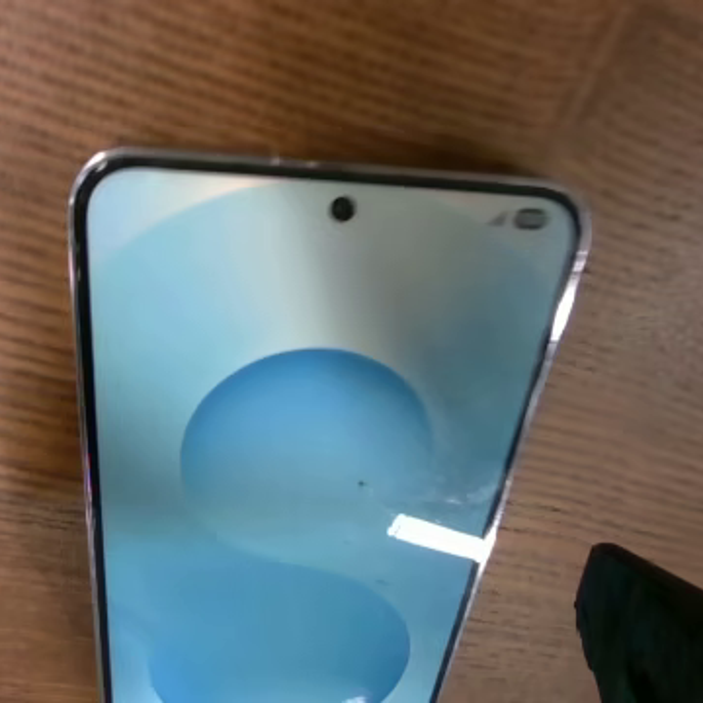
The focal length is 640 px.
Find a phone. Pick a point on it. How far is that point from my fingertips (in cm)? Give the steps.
Where the fingertips would meet: pixel (273, 577), depth ≈ 9.5 cm
Phone: pixel (325, 303), depth ≈ 9.1 cm
Ahead = object depth - fingertip depth = 9.1 - 9.5 = -0.4 cm
Right of the fingertips ≈ 0.7 cm
Down from the fingertips ≈ -4.1 cm
Total distance = √(ahead² + right² + down²) = √((-0.4)² + 0.7² + (-4.1)²) = 4.2 cm
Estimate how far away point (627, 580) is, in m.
0.083
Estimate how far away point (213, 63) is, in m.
0.082
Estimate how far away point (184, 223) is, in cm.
8.3
